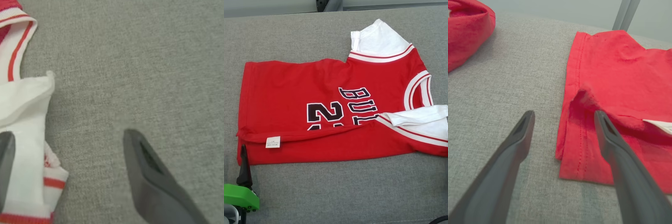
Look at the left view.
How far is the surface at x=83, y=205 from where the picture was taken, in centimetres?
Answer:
Estimated at 12.0cm.
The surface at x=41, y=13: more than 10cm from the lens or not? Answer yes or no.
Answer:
Yes.
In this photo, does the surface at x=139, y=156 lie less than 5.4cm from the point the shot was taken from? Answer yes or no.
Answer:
No.
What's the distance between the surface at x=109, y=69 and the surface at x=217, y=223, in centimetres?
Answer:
Around 9.9cm.
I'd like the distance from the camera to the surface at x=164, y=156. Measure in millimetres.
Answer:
Roughly 133mm.
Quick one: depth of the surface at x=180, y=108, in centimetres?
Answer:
Close to 15.1cm.
